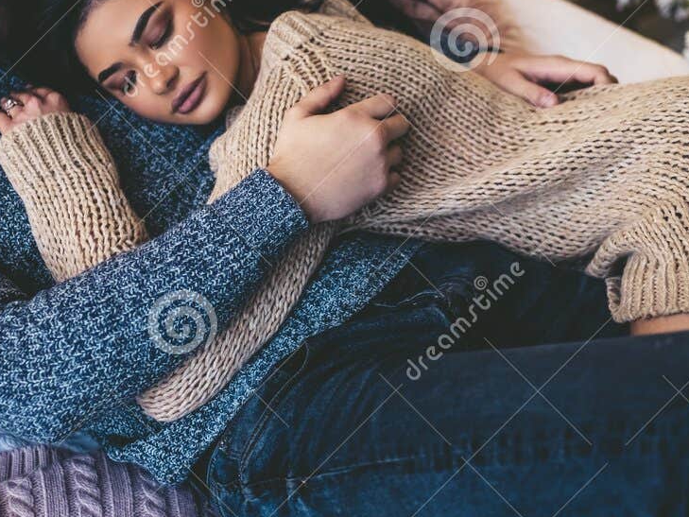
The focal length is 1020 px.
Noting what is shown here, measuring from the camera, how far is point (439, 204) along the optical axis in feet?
3.58

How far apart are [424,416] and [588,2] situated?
146 cm

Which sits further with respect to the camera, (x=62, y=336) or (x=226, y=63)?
(x=226, y=63)

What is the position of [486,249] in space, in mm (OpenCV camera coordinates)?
(159, -10, 1147)

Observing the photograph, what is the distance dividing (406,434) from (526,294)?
27 centimetres

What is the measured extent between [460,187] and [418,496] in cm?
34

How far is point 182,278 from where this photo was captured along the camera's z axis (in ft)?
3.09

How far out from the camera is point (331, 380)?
1025 millimetres

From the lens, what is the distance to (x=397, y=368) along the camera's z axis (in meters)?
1.01

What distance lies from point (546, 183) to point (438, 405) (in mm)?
277

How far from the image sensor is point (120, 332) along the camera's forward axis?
94 centimetres

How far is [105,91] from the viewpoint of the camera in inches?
46.6

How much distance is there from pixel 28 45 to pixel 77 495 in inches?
20.5

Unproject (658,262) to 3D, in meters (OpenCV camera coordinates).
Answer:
(0.31, 0.00, 1.02)

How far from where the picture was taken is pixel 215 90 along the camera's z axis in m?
1.14

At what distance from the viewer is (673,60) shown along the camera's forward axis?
150cm

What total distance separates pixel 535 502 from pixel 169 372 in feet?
1.20

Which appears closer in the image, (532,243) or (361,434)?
(361,434)

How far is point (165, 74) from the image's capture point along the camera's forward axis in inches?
44.2

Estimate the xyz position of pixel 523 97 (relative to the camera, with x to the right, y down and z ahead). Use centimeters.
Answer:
(21, -19, 119)
